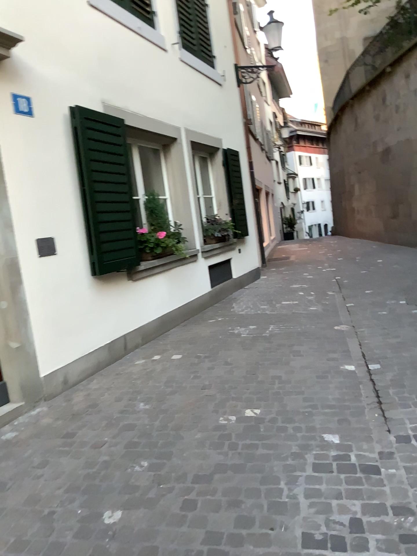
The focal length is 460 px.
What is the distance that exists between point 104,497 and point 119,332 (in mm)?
2493

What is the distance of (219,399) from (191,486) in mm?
1040

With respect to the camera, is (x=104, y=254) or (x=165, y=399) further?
(x=104, y=254)

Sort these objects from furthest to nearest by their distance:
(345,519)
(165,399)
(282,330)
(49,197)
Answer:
(282,330), (49,197), (165,399), (345,519)

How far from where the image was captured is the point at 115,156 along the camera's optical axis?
4.64 meters

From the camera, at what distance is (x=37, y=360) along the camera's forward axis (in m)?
3.58

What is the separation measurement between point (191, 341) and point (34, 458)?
2.32 m

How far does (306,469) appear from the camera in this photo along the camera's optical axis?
2391 millimetres

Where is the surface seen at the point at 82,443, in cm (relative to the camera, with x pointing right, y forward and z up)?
(-78, 287, -106)

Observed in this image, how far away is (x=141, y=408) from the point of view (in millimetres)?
3305

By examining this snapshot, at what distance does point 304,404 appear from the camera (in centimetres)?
316

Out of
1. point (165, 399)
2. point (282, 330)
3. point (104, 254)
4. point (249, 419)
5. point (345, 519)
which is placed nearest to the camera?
point (345, 519)

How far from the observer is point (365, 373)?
11.7ft

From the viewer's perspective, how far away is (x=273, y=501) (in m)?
2.16

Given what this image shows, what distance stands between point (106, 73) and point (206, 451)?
3920 millimetres

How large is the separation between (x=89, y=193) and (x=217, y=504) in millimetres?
2981

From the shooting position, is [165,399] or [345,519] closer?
[345,519]

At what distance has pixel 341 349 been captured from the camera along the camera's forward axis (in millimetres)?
4191

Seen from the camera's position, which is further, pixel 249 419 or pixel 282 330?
pixel 282 330

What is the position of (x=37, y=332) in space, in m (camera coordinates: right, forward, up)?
(-1.33, 3.61, -0.47)

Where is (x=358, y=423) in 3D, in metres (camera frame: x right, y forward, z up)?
(0.92, 2.81, -0.92)

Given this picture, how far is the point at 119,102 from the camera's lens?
16.3 ft

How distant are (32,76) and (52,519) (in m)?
3.27
